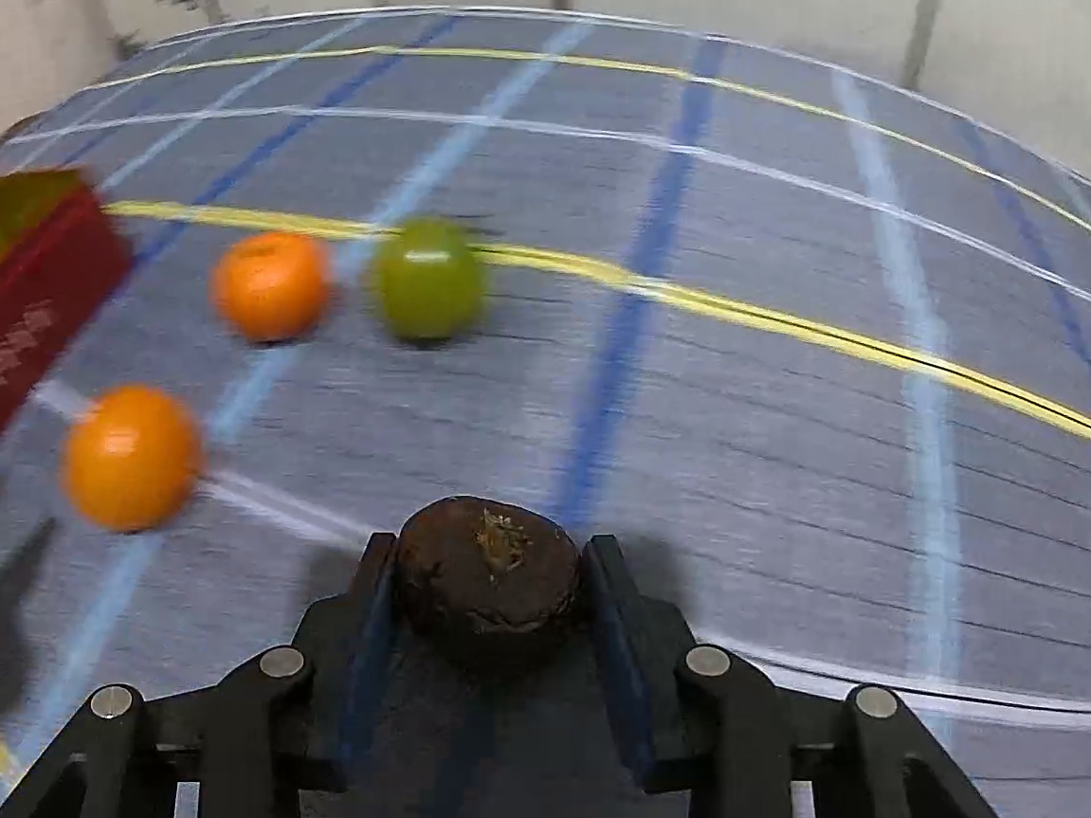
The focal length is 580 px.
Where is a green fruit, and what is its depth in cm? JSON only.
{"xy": [428, 272], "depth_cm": 15.4}
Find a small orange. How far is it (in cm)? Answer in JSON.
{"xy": [134, 452], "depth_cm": 12.3}
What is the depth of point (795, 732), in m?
0.064
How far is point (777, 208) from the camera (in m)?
0.213
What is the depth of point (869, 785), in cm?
4.8
